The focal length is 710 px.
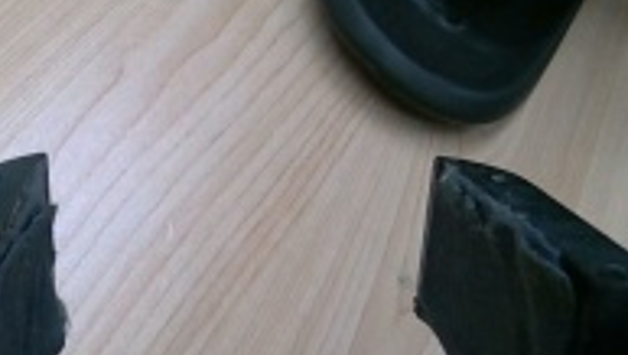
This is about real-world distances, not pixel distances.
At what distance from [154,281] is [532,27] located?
0.200 metres

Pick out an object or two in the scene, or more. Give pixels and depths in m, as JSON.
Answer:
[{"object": "slipper", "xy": [431, 4], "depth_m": 0.305}]

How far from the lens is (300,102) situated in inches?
10.94

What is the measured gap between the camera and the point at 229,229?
23.5 centimetres

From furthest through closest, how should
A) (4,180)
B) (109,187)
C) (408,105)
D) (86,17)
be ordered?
(408,105)
(86,17)
(109,187)
(4,180)

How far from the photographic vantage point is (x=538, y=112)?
1.093 ft

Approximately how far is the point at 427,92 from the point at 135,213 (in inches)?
5.05

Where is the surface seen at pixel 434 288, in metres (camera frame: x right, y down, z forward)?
(0.018, 0.017, 0.113)

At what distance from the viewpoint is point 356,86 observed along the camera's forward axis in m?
0.295

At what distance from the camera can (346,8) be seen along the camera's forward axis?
292 mm

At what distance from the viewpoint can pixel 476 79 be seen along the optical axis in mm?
301

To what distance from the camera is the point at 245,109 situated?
26.5cm

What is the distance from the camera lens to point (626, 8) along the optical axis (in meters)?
0.406

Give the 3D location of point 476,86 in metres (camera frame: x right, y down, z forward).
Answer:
(0.062, -0.036, 0.299)

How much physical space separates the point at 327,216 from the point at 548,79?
148 millimetres

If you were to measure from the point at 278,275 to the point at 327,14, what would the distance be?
12.8cm

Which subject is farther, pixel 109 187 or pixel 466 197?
pixel 109 187

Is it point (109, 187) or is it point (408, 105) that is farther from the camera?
point (408, 105)
